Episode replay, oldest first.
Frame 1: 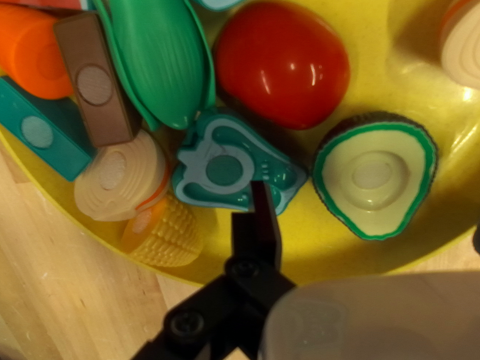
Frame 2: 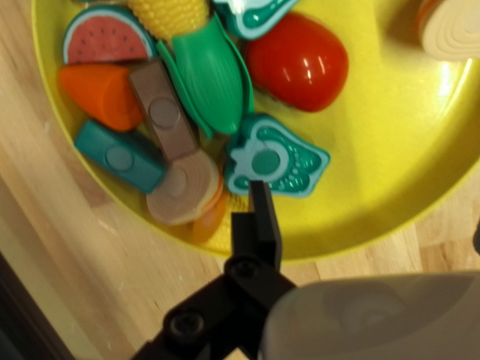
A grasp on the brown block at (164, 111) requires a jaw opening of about two centimetres.
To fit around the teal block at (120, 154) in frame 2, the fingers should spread three centimetres.
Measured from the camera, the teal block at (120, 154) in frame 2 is twenty-two centimetres away.
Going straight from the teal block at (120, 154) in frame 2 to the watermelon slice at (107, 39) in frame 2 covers six centimetres.
